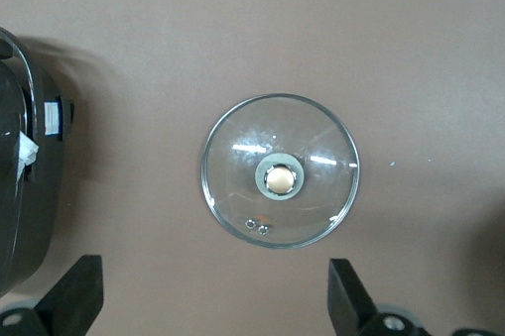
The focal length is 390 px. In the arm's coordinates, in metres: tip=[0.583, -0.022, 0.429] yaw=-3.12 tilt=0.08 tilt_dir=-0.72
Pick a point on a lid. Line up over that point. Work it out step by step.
Lid: pixel (280, 160)
Where the gripper would land: (251, 165)
Offset right in the image ~ 0.043 m
Offset up in the image ~ 0.011 m
Image right, in the arm's axes = (cos(yaw), sin(yaw)) = (cos(-3.12), sin(-3.12)) = (-1.000, -0.022)
Image up, in the arm's axes = (-sin(yaw), cos(yaw)) = (0.022, -1.000)
Move = offset right * image right + offset up * image up = 0.043 * (-1.000, -0.022) + 0.011 * (0.022, -1.000) = (-0.043, -0.012) m
Target = tip + move = (0.583, -0.022) + (-0.043, -0.012) = (0.540, -0.034) m
Distance to move = sqrt((-0.043)**2 + (-0.012)**2) = 0.045 m
Lined up before the move (within 0.02 m)? 0.045 >= 0.02, so no
